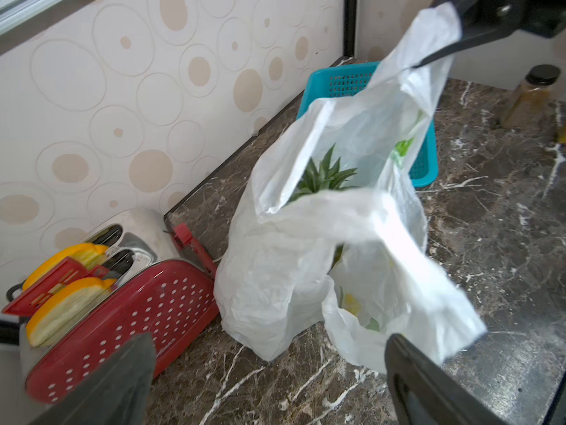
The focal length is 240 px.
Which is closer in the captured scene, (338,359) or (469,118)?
(338,359)

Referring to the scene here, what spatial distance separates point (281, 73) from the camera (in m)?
0.722

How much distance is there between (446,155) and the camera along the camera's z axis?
544 mm

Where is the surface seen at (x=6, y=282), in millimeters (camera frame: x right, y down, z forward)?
(-566, 134, 448)

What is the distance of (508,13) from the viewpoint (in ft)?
0.596

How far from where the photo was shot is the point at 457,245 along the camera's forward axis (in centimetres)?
44.1

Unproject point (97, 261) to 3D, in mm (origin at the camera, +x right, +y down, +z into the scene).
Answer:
(-267, 65, 324)

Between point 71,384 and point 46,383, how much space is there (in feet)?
0.100

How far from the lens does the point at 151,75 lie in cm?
47.8

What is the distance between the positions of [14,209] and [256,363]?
51.5cm

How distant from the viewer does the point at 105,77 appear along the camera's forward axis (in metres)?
0.422

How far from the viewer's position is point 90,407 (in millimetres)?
59

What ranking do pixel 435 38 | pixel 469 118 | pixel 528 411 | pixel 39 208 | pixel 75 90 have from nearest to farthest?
pixel 435 38 < pixel 528 411 < pixel 75 90 < pixel 39 208 < pixel 469 118

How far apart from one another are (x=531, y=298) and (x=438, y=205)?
0.182 metres

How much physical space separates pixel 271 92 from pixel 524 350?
74.5 centimetres

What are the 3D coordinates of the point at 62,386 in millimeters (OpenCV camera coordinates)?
(-284, 210, 287)

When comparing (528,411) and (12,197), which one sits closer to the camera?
(528,411)

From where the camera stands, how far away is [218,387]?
1.276ft

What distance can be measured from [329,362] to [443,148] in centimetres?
48.7

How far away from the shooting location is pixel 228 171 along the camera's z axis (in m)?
0.653

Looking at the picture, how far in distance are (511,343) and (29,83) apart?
32.14 inches

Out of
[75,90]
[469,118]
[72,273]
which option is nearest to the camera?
[72,273]

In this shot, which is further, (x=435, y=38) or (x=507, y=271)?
(x=507, y=271)
